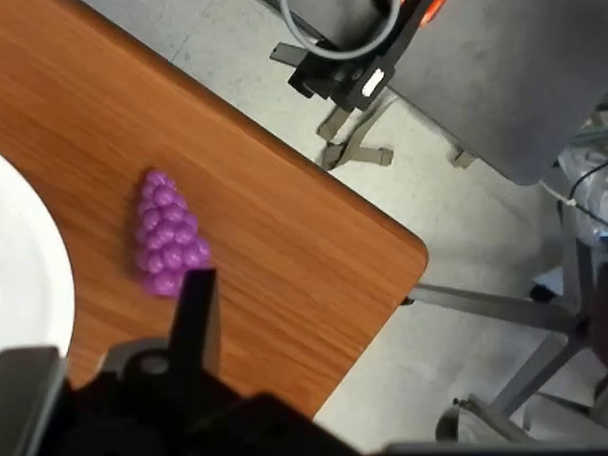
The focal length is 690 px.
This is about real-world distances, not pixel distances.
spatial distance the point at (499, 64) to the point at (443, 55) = 0.045 metres
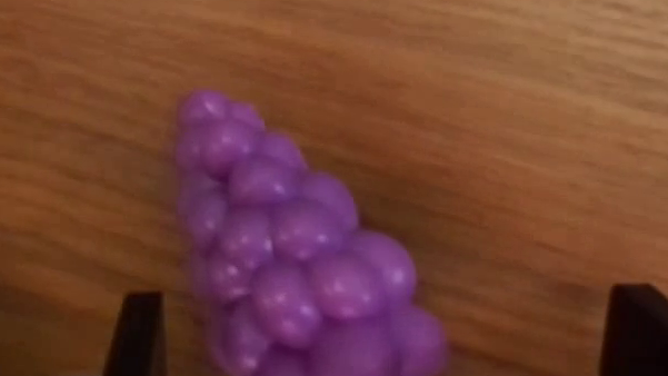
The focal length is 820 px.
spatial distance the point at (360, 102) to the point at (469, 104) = 0.023 metres
